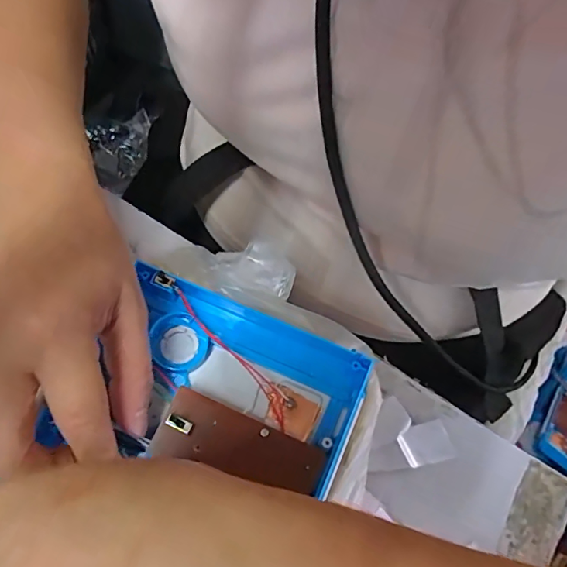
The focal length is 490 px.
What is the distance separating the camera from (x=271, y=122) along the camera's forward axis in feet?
0.777

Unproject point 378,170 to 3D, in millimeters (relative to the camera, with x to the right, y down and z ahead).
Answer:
(41, -50, 236)

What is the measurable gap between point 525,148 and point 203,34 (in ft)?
0.463

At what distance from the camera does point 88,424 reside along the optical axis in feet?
0.593

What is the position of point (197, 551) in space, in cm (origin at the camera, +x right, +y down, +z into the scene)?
(-2.0, 6.0, 10.6)

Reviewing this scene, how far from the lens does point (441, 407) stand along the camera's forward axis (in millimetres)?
284

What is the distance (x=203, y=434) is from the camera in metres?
0.223

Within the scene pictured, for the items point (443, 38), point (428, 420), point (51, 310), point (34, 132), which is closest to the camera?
point (51, 310)

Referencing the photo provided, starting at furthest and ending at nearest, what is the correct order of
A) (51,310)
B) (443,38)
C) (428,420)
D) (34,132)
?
(428,420) > (34,132) > (443,38) > (51,310)

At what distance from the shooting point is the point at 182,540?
108mm

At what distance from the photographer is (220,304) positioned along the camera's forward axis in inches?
10.15

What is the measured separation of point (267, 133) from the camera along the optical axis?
0.803 ft

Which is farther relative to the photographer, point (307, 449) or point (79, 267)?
point (307, 449)

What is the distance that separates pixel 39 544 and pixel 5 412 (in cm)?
6.5

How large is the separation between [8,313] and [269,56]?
149 millimetres

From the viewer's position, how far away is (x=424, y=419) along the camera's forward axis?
283 millimetres

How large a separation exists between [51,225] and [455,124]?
16.4 centimetres

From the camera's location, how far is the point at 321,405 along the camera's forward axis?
0.245 m

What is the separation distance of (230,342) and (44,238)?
107mm

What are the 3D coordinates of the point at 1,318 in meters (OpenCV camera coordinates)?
(-0.102, 0.013, 0.166)

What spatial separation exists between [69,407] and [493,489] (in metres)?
0.221

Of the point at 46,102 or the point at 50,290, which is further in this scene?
the point at 46,102

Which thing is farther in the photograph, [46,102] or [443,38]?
[46,102]
